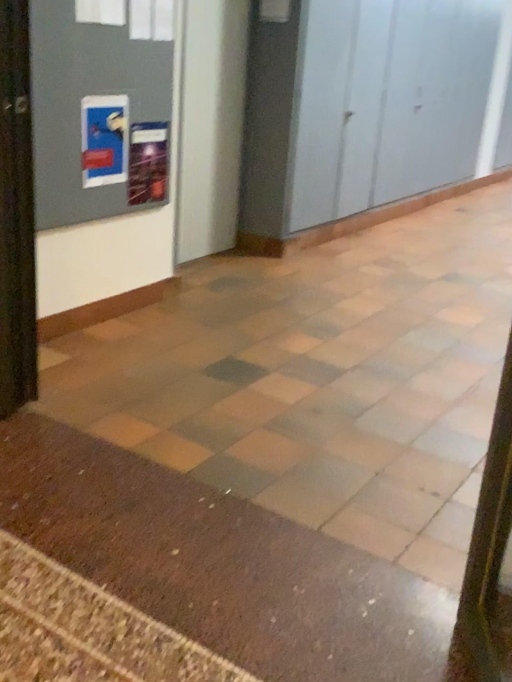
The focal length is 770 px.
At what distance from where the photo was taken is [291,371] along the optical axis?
358 cm

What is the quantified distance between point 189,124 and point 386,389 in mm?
2280

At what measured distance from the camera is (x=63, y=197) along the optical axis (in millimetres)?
3583

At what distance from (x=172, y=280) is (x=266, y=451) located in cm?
200

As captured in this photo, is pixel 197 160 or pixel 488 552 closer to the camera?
pixel 488 552

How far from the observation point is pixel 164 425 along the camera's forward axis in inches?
118

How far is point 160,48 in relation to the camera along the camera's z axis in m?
3.84

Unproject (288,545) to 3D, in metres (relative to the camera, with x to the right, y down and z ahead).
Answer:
(0.10, 0.61, 2.35)

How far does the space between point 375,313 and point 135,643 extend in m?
2.75

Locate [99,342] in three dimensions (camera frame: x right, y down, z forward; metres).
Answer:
(-0.75, 0.01, 3.70)

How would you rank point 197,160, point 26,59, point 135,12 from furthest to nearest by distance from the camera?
point 197,160, point 135,12, point 26,59

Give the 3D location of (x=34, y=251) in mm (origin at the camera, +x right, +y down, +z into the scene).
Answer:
(-1024, -413, 3535)

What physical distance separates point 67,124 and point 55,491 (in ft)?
5.74

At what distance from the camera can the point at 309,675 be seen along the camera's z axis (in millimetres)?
1886

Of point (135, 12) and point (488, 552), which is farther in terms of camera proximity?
point (135, 12)

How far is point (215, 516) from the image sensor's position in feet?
8.07

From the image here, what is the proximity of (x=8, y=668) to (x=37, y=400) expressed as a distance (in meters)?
1.39

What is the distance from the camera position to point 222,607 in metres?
2.08

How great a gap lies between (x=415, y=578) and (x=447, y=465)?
0.69 m

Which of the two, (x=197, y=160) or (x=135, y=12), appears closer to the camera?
(x=135, y=12)

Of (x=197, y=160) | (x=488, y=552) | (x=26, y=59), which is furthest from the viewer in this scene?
(x=197, y=160)

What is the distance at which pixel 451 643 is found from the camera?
6.43 ft

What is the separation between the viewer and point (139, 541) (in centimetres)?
232
